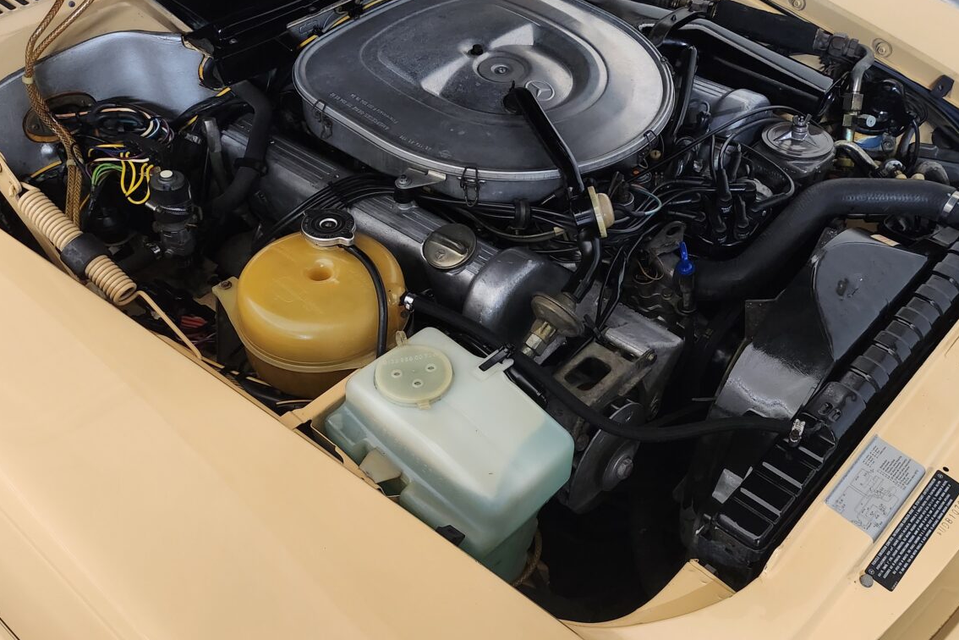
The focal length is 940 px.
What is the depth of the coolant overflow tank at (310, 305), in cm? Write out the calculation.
Edge pixels: (245, 355), (395, 258)
Real size ≈ 22.2 cm
Size in the image = √((395 - 245)² + (355 - 258)²) = 179 px
Distance from the camera = focal length · real size / size in the image = 940 · 22.2 / 179 = 116.6 cm
